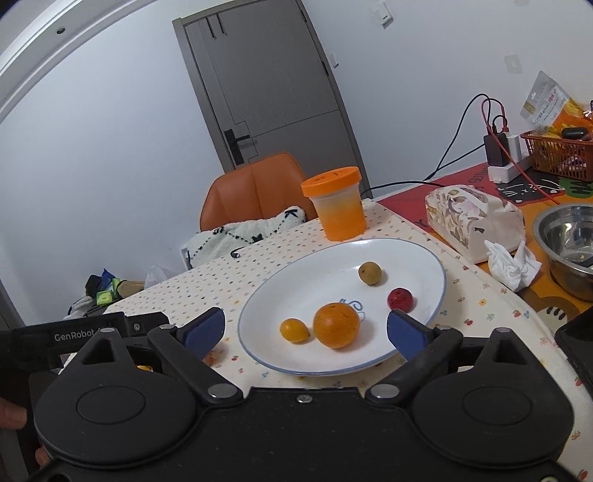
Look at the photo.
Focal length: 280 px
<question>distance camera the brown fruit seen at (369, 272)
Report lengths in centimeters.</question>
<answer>28.7cm</answer>
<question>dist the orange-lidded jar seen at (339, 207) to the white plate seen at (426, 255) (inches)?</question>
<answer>7.9in</answer>
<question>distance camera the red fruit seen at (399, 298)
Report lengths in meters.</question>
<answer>0.235m</answer>
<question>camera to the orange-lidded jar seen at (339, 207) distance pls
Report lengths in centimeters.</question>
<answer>43.3cm</answer>
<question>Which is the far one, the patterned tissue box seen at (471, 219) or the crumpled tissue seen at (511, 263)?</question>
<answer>the patterned tissue box</answer>
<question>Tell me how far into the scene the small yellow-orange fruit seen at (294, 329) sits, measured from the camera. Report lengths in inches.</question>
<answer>9.6in</answer>
